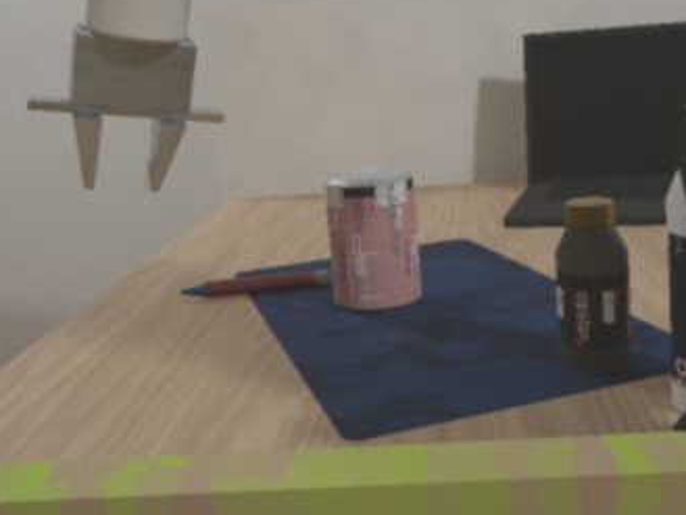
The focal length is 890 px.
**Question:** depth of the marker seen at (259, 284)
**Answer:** Approx. 81.7 centimeters.

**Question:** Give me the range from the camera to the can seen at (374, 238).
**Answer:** Approx. 71.4 centimeters.

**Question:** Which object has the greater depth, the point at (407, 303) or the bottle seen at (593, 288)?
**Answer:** The point at (407, 303).

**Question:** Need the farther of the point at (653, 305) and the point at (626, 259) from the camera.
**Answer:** The point at (653, 305).

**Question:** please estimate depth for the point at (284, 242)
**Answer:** Approx. 103.2 centimeters.

